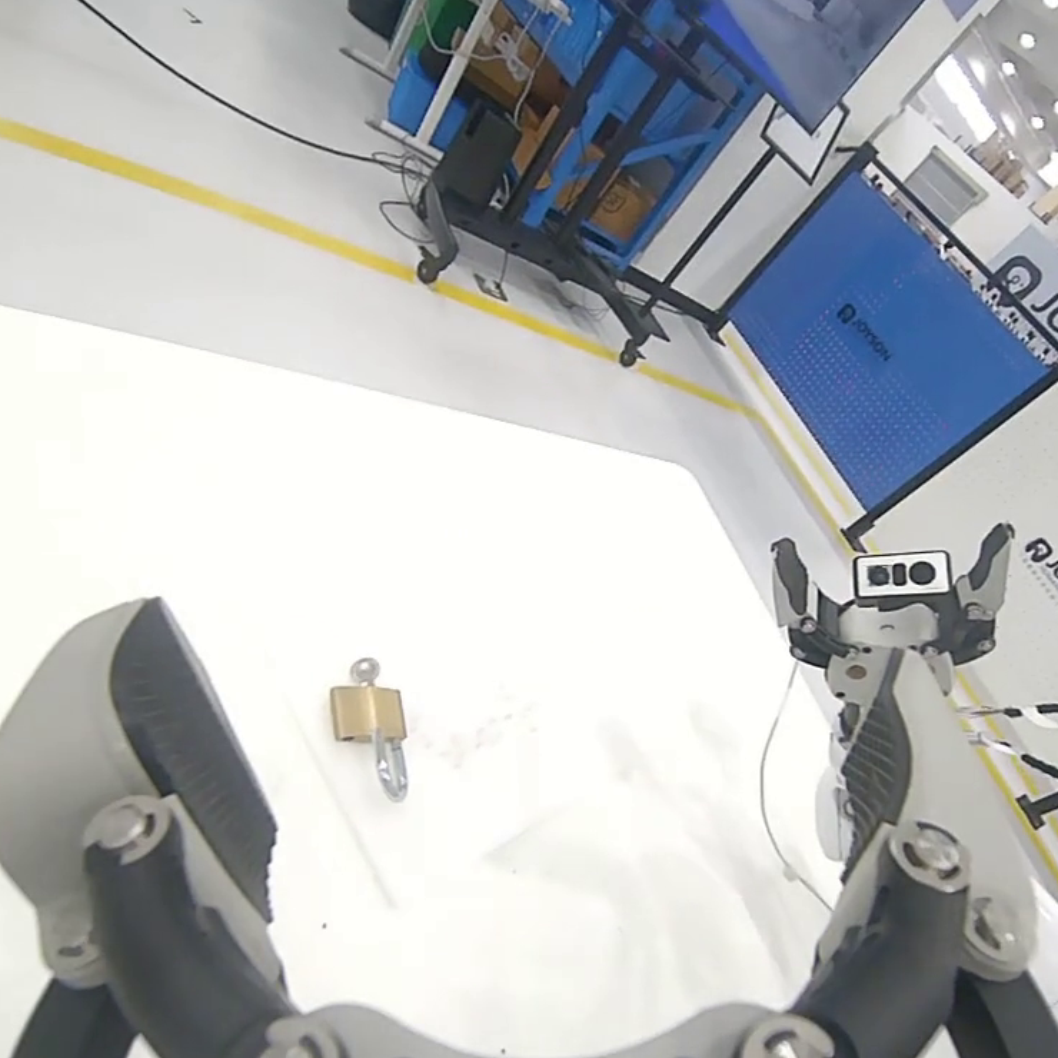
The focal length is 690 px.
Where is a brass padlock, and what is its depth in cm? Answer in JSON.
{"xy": [365, 709], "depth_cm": 42.5}
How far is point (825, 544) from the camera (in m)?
3.144
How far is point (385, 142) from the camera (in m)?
2.647
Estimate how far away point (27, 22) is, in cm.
173.0
